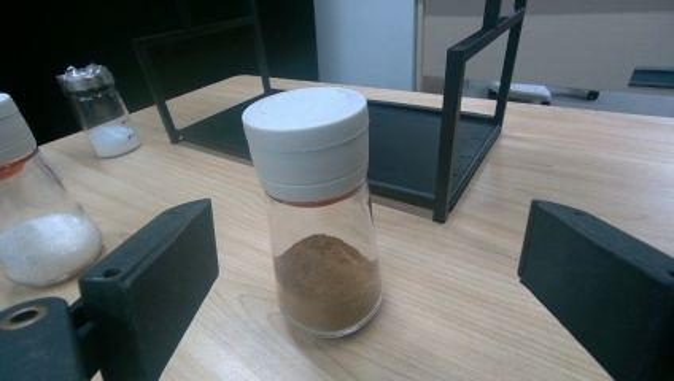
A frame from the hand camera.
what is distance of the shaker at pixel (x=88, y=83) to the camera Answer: The depth is 47.4 centimeters.
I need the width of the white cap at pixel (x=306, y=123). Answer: 5.7 centimeters, roughly.
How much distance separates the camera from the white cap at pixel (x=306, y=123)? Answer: Roughly 15.4 centimeters from the viewpoint.
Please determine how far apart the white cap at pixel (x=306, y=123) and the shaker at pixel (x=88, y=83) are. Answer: Looks like 47.5 centimeters.
